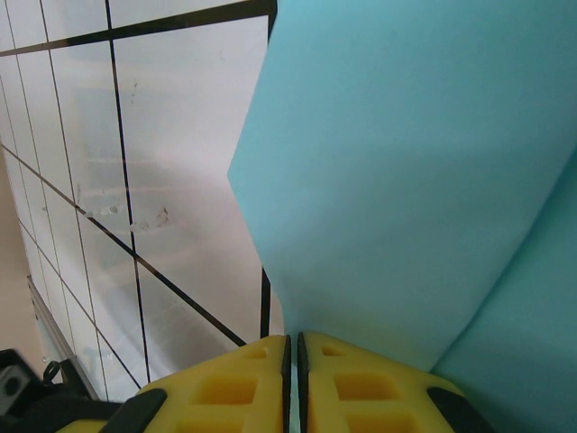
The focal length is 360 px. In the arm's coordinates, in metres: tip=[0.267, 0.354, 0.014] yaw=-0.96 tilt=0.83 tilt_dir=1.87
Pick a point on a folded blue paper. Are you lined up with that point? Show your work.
Folded blue paper: pixel (406, 180)
Spot straight below the gripper: (307, 345)
Offset right in the picture ≈ 0.027 m
Offset up in the picture ≈ 0.047 m
Picture right, in the arm's axes = (cos(yaw), sin(yaw)) = (cos(-0.96), sin(-0.96)) = (0.574, -0.819)
Picture up, in the arm's axes = (-sin(yaw), cos(yaw)) = (0.819, 0.574)
Move = offset right × picture right + offset up × picture up = 0.027 × (0.574, -0.819) + 0.047 × (0.819, 0.574) = (0.054, 0.005) m
New position = tip + move = (0.267, 0.354) + (0.054, 0.005) = (0.321, 0.359) m
Distance to move = √(0.054² + 0.005²) = 0.054 m
Lined up (within 0.02 m)? 0.054 ≥ 0.02, so no
